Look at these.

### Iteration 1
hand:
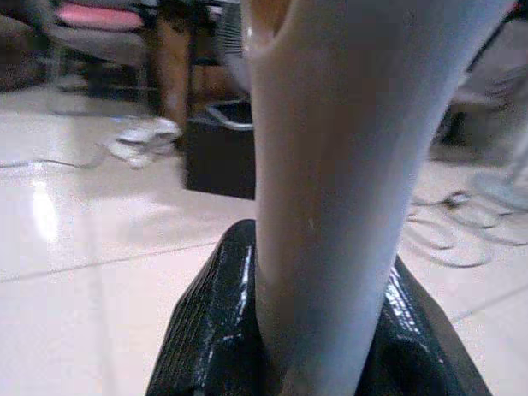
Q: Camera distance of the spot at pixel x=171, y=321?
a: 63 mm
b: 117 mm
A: a
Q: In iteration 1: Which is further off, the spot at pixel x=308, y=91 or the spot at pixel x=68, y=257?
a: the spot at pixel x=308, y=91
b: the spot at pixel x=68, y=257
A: b

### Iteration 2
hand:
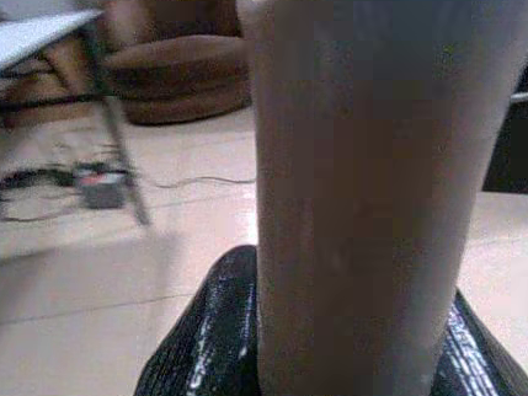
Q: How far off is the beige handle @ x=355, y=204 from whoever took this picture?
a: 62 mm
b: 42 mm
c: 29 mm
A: a
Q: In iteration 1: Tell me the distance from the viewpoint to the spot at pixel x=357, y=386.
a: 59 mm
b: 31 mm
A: a
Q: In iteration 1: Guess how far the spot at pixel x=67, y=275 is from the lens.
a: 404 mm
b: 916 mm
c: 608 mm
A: b
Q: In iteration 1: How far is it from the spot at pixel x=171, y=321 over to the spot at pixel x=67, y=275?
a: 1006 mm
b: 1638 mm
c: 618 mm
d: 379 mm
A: a
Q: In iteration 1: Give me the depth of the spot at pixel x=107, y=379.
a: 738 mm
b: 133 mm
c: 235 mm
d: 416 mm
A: a
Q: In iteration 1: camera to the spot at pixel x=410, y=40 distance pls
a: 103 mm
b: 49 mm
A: b
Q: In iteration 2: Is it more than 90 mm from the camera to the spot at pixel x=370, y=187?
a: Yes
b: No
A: b
